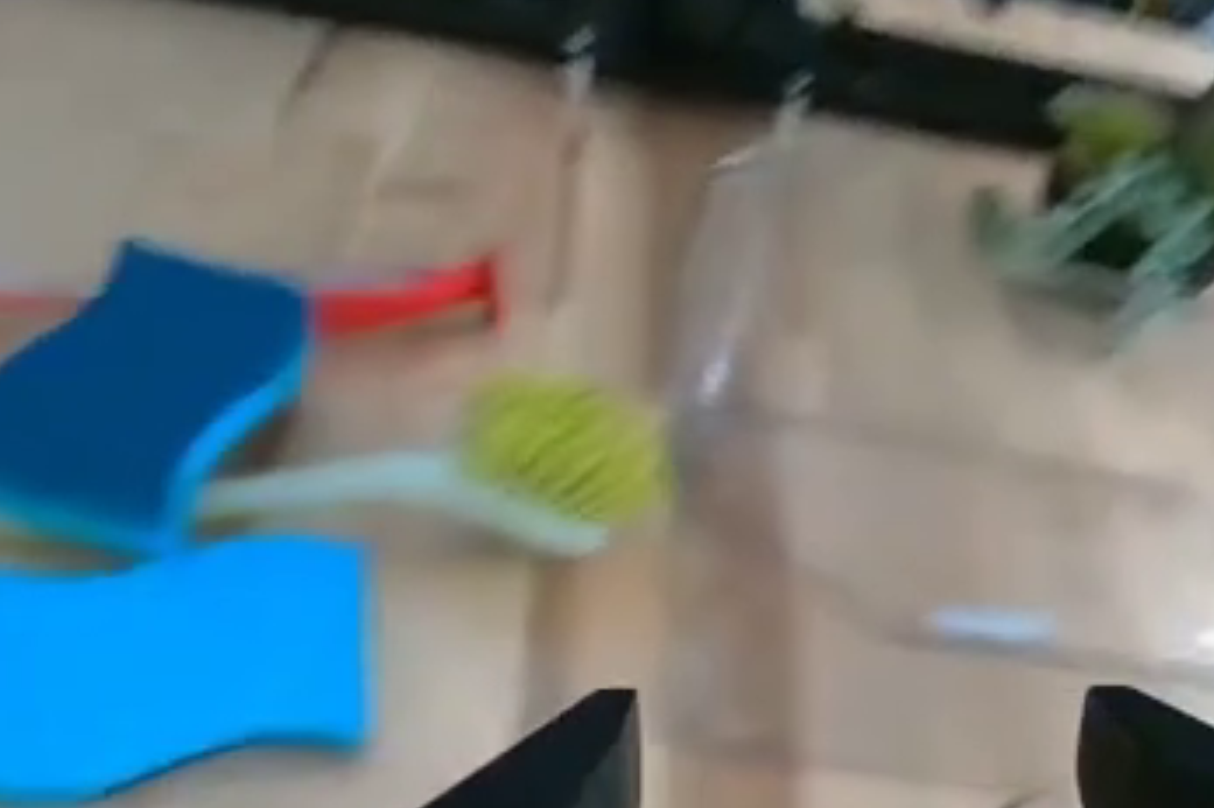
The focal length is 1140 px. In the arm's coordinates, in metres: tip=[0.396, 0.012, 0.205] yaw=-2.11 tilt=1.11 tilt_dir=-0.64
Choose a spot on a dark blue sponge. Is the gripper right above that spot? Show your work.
Dark blue sponge: pixel (106, 417)
Spot straight below the gripper: below the picture
Gap right in the picture ≈ -0.178 m
Gap up in the picture ≈ 0.186 m
Picture right, in the arm's axes = (cos(yaw), sin(yaw)) = (cos(-2.11), sin(-2.11)) = (-0.513, -0.858)
Picture up, in the arm's axes = (-sin(yaw), cos(yaw)) = (0.858, -0.513)
Move = gap right × picture right + gap up × picture up = -0.178 × (-0.513, -0.858) + 0.186 × (0.858, -0.513) = (0.251, 0.057) m
New position = tip + move = (0.396, 0.012) + (0.251, 0.057) = (0.647, 0.069) m
Distance to move = √(0.251² + 0.057²) = 0.257 m
Lined up (within 0.02 m)? 0.257 ≥ 0.02, so no
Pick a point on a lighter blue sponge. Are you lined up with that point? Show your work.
Lighter blue sponge: pixel (176, 659)
Spot straight below the gripper: below the picture
Gap right in the picture ≈ -0.141 m
Gap up in the picture ≈ 0.122 m
Picture right, in the arm's axes = (cos(yaw), sin(yaw)) = (cos(-2.11), sin(-2.11)) = (-0.513, -0.858)
Picture up, in the arm's axes = (-sin(yaw), cos(yaw)) = (0.858, -0.513)
Move = gap right × picture right + gap up × picture up = -0.141 × (-0.513, -0.858) + 0.122 × (0.858, -0.513) = (0.177, 0.058) m
New position = tip + move = (0.396, 0.012) + (0.177, 0.058) = (0.573, 0.070) m
Distance to move = √(0.177² + 0.058²) = 0.186 m
Lined up (within 0.02 m)? 0.186 ≥ 0.02, so no
